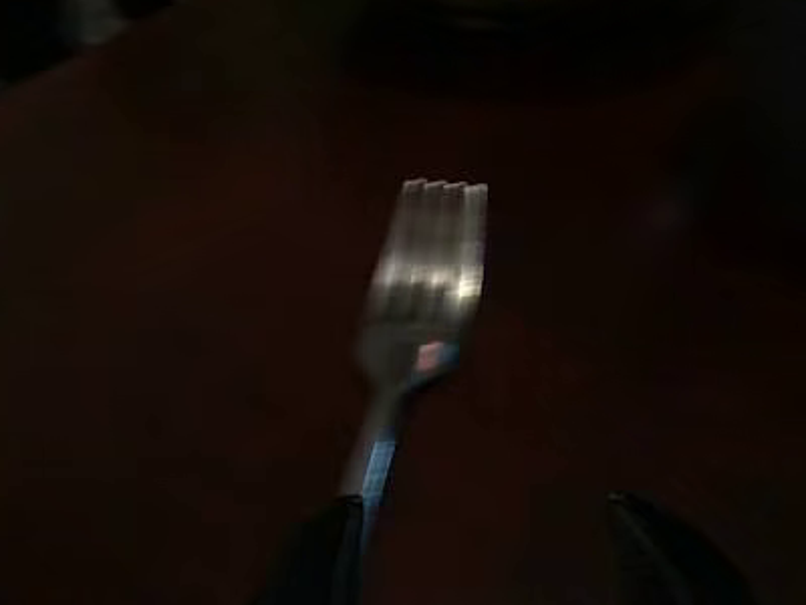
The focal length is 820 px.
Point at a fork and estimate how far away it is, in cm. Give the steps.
Location: (424, 293)
Opposite edges: (360, 338), (452, 367)
Size in the image = sqrt((452 - 360)**2 + (367 - 338)**2) = 96 px
Real size ~ 1.9 cm
Depth = focal length * real size / size in the image = 820 * 1.9 / 96 = 16.2 cm
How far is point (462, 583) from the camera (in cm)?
13.6
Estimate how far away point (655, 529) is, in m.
0.098
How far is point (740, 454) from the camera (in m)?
0.144
